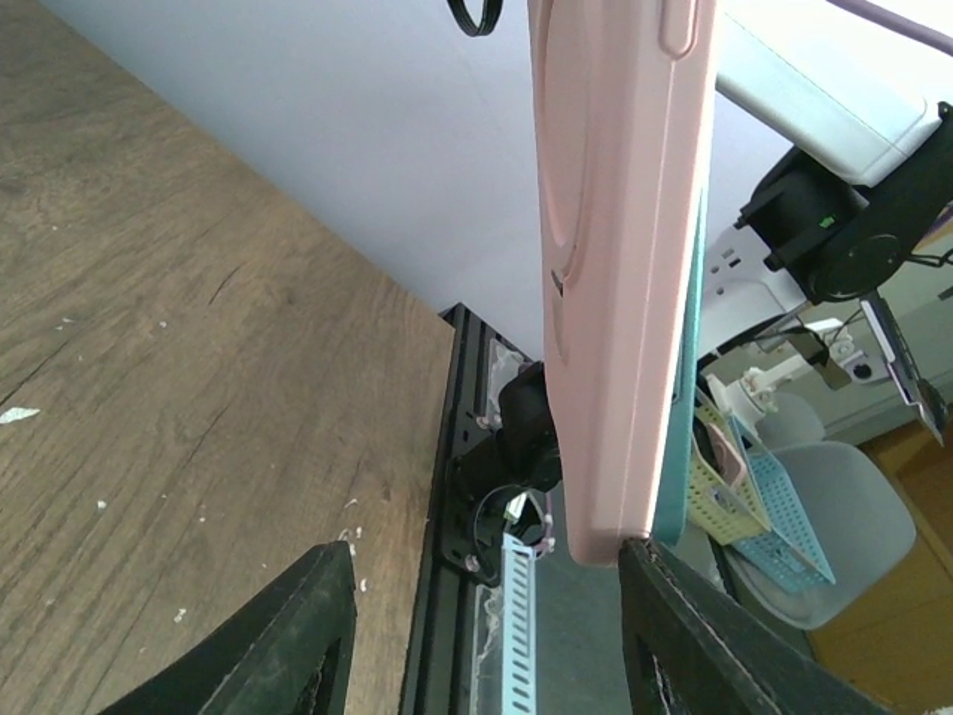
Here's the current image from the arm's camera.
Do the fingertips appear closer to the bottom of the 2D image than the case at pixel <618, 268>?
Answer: yes
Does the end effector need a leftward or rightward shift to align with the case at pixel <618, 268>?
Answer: right
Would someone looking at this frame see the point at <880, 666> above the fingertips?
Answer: no
